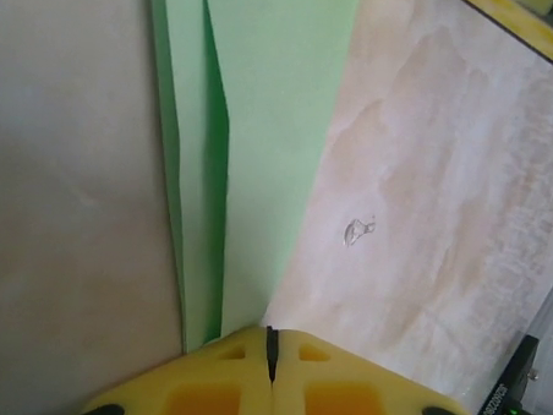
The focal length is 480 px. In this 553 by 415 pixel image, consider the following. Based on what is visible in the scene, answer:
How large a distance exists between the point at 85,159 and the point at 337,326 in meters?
0.08

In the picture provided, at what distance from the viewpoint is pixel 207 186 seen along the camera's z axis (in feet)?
0.24

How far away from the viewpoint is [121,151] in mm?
60

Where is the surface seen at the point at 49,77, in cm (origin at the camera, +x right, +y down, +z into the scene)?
(-2.4, -1.4, 5.0)

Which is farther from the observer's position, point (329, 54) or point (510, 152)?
point (510, 152)

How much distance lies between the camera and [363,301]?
13.1cm

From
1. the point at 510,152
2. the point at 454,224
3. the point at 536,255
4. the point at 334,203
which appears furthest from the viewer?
the point at 536,255

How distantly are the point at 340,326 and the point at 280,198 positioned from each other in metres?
0.05

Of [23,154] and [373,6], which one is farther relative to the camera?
[373,6]

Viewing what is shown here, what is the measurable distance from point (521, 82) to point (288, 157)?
14.4cm

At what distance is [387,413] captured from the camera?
6.6 centimetres

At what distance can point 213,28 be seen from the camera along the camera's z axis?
0.207 feet

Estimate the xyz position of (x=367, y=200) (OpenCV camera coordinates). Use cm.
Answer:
(2.2, -0.2, 11.5)

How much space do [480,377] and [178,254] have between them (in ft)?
0.94

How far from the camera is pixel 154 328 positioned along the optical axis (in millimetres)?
74

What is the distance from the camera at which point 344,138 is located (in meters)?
0.10

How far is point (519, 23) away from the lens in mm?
71

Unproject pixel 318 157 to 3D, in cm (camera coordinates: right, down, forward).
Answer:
(0.8, -1.0, 9.1)

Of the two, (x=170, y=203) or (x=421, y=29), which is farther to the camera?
(x=421, y=29)

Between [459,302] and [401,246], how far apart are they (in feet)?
0.29

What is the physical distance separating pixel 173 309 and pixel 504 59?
144 millimetres

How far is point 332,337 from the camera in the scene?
0.12 m

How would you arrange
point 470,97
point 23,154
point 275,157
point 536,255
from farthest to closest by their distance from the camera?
point 536,255, point 470,97, point 275,157, point 23,154
